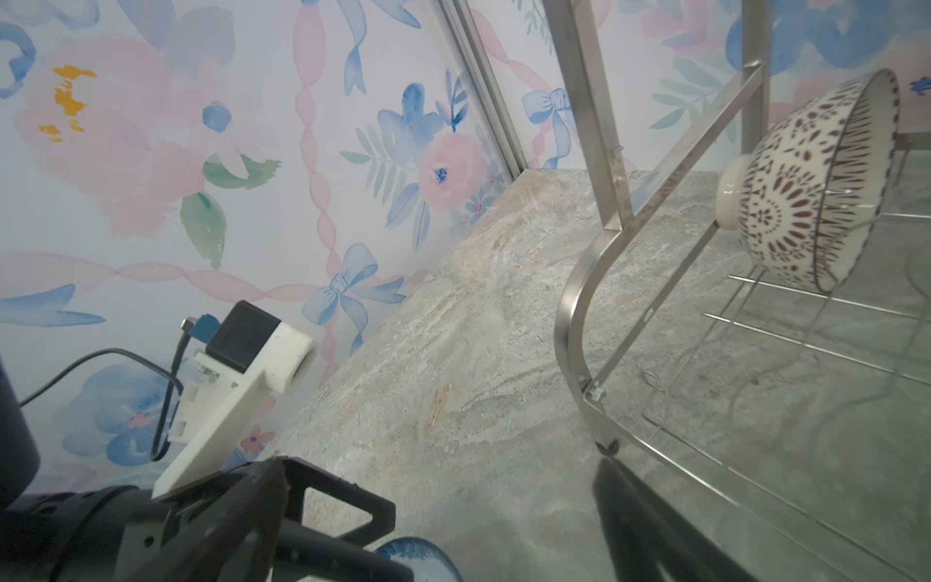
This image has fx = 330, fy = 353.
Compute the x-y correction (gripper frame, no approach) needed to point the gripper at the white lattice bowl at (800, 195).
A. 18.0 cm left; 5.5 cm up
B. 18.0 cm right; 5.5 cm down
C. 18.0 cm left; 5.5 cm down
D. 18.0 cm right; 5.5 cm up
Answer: D
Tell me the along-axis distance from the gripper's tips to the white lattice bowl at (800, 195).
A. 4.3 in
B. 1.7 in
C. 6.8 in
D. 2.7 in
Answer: A
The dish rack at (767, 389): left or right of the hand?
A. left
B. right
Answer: B
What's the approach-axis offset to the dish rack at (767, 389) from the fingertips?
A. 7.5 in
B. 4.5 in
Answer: B
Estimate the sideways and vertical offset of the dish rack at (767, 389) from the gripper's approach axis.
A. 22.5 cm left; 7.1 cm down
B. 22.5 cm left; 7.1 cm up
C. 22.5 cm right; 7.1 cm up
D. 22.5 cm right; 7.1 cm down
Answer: D
